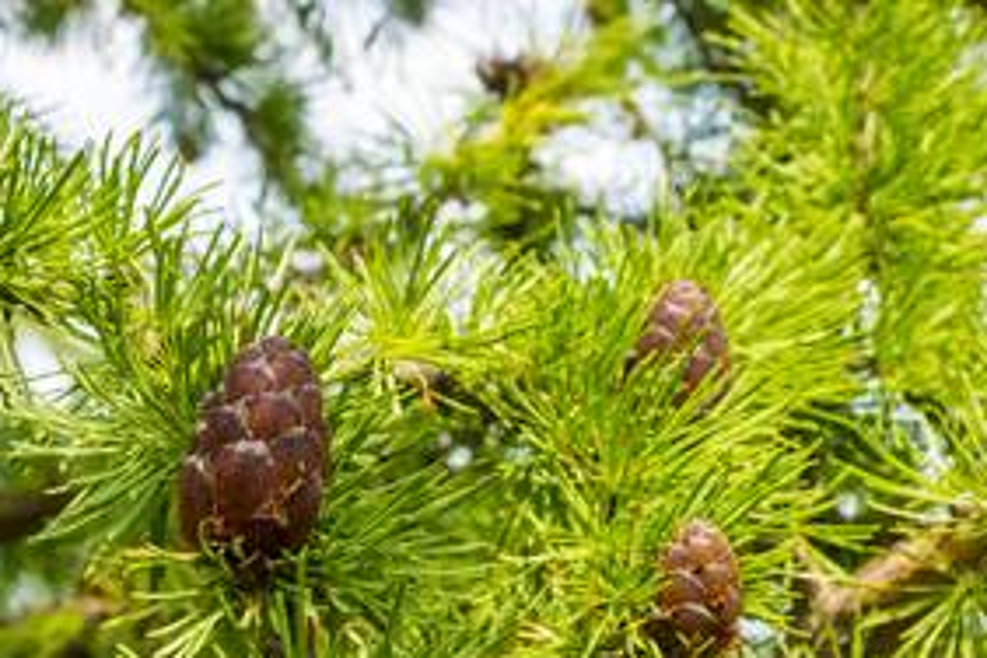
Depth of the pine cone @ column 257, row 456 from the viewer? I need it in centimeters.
Roughly 49.3cm.
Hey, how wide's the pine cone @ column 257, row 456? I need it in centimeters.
Roughly 1.8cm.
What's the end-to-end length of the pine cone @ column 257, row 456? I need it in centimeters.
Roughly 3.0cm.
